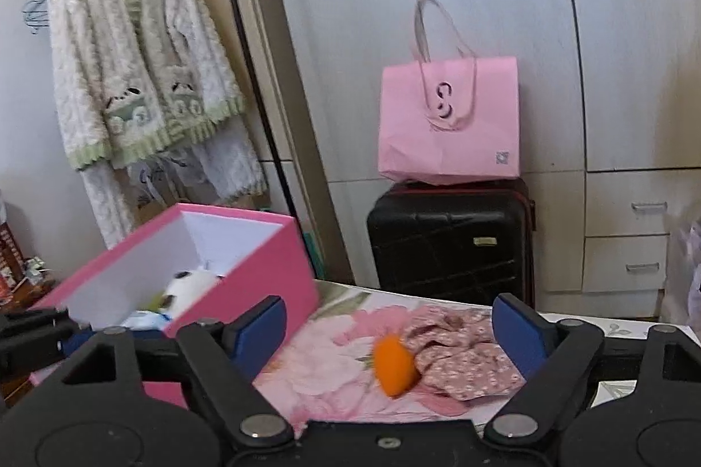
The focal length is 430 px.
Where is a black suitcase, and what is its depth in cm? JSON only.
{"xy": [459, 244], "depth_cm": 88.8}
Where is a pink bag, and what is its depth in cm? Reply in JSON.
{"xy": [449, 117], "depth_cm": 88.8}
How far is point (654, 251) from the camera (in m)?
0.988
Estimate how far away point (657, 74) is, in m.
0.790
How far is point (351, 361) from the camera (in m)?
0.369
